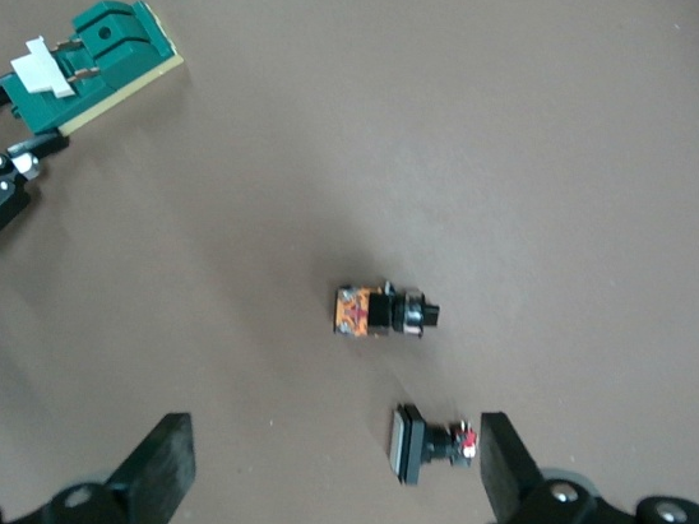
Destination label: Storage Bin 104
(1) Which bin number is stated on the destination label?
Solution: The destination label states bin number 104.
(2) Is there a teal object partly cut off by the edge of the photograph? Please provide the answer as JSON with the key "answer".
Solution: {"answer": "yes"}
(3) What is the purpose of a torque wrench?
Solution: A torque wrench is used to tighten a fastener to a specified torque.
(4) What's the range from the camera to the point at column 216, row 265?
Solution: Close to 395mm.
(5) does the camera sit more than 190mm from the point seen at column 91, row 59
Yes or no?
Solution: Yes.
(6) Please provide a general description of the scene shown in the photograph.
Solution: Several small mechanical or electrical components lie on a plain greyish-brown surface. A teal component with a white tab is partly visible at the upper left beside a black and metallic part, while two smaller dark components, one with an orange patterned section and one with red details, lie nearer the centre and bottom. Two dark gripper fingers extend into view from the lower corners.
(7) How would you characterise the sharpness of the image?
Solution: Somewhat soft
